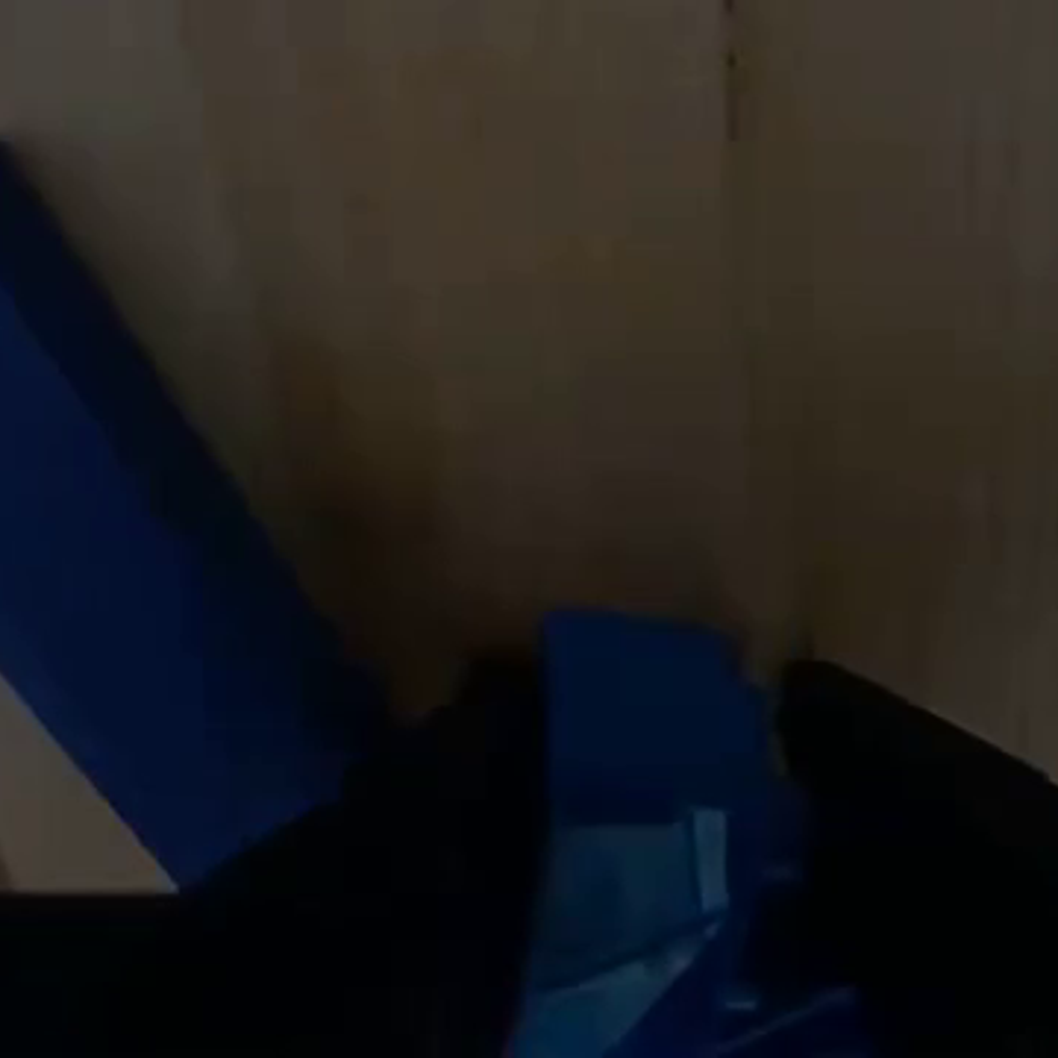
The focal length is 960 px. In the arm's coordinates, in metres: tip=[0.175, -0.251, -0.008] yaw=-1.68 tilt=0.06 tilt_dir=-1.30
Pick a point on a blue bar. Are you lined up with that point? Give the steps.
Blue bar: at (22, 483)
Spot straight below the gripper: (673, 703)
Offset right in the image ≈ -0.058 m
Offset up in the image ≈ 0.033 m
Image right, in the arm's axes = (cos(yaw), sin(yaw)) = (cos(-1.68), sin(-1.68)) = (-0.109, -0.994)
Image up, in the arm's axes = (-sin(yaw), cos(yaw)) = (0.994, -0.109)
Move = offset right · image right + offset up · image up = -0.058 · (-0.109, -0.994) + 0.033 · (0.994, -0.109) = (0.039, 0.054) m
New position = tip + move = (0.175, -0.251) + (0.039, 0.054) = (0.214, -0.197) m
Distance to move = √(0.039² + 0.054²) = 0.067 m
Lined up (within 0.02 m)? 0.067 ≥ 0.02, so no
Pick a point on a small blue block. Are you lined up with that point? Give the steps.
Small blue block: at (639, 771)
Spot straight below the gripper: (673, 703)
Offset right in the image ≈ -0.007 m
Offset up in the image ≈ 0.007 m, after correcting for the viewing angle (in raw pixels, the point is below the landing spot)
Image right, in the arm's axes = (cos(yaw), sin(yaw)) = (cos(-1.68), sin(-1.68)) = (-0.109, -0.994)
Image up, in the arm's axes = (-sin(yaw), cos(yaw)) = (0.994, -0.109)
Move = offset right · image right + offset up · image up = -0.007 · (-0.109, -0.994) + 0.007 · (0.994, -0.109) = (0.008, 0.006) m
New position = tip + move = (0.175, -0.251) + (0.008, 0.006) = (0.183, -0.245) m
Distance to move = √(0.008² + 0.006²) = 0.010 m
Lined up (within 0.02 m)? 0.010 < 0.02, so yes
